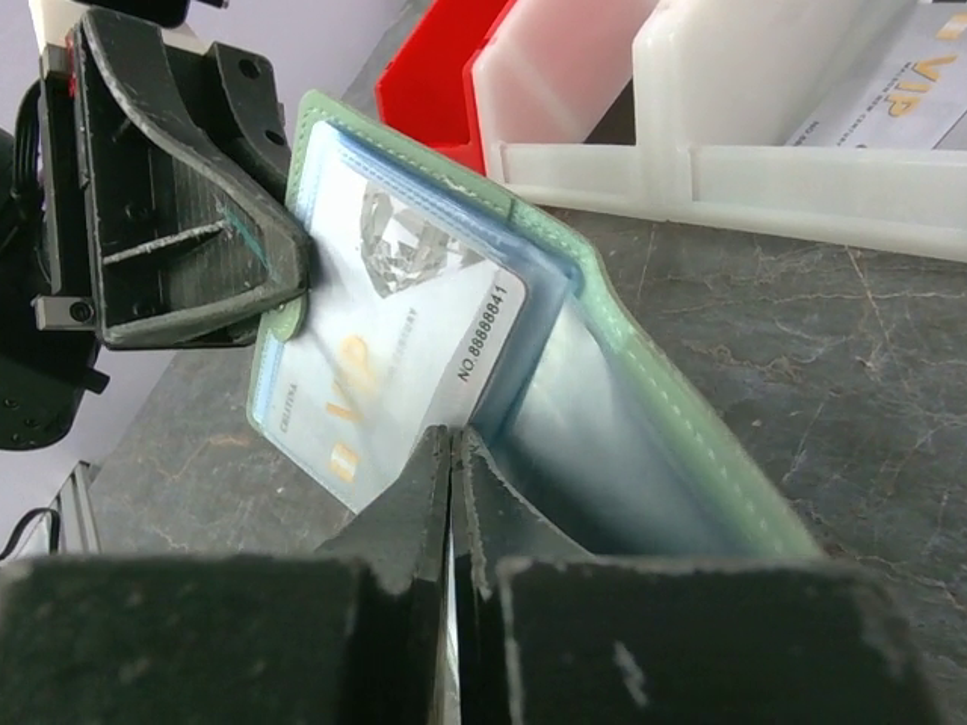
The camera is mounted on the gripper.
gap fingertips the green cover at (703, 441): 6 cm.
